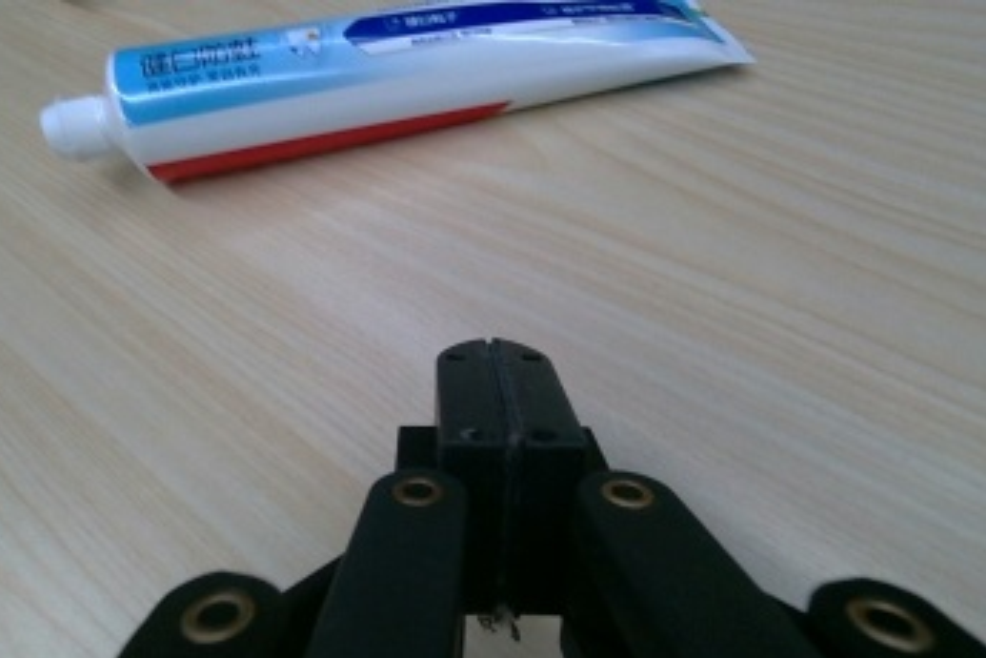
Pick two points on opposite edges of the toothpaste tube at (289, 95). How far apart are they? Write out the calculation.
Physical size ≈ 20.8 cm
Endpoints: (44, 131), (726, 32)
Size in pixels = √((726 − 44)² + (131 − 32)²) = 689 px
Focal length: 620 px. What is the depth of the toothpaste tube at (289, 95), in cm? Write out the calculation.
Distance = focal length × physical size ÷ size in pixels = 620 × 20.8 ÷ 689 = 18.7 cm
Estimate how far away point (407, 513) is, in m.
0.067
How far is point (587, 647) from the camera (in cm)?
6.7
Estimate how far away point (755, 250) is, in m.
0.160
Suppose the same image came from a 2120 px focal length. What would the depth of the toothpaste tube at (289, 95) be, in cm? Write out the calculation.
Distance = focal length × physical size ÷ size in pixels = 2120 × 20.8 ÷ 689 = 64.0 cm
